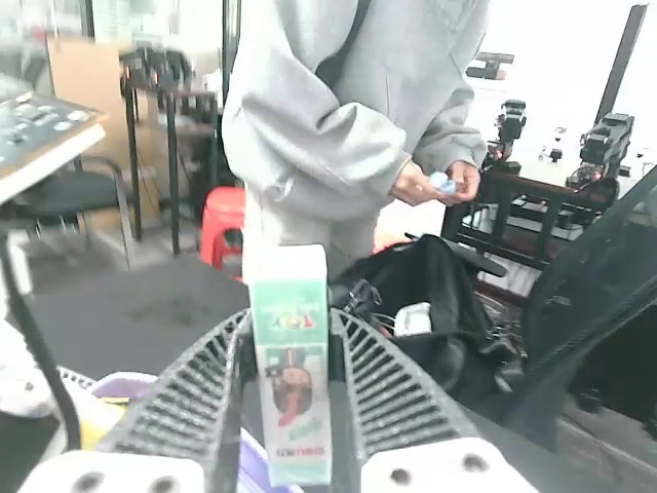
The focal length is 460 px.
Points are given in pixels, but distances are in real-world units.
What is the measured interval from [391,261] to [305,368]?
787mm

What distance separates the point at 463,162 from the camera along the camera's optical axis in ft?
2.535

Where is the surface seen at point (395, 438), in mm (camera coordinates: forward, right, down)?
(86, 14, 36)

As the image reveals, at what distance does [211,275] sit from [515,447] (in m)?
0.447

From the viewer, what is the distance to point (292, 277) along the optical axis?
12.0cm

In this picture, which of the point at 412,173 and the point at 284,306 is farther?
the point at 412,173

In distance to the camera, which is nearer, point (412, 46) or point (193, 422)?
point (193, 422)

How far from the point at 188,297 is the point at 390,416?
573 millimetres

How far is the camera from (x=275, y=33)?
1.989 feet

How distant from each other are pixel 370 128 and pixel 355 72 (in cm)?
10.4

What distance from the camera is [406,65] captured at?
27.34 inches

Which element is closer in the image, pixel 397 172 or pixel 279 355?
pixel 279 355

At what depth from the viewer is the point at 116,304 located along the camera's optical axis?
0.600 m

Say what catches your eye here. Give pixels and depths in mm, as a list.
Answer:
- eraser box (293, 359): 126 mm

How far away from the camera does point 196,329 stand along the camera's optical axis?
1.867 ft

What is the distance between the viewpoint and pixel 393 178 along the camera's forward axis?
67.3 cm

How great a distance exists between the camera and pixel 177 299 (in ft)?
2.047

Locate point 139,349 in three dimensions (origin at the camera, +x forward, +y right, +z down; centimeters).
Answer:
(52.6, -20.6, 12.2)
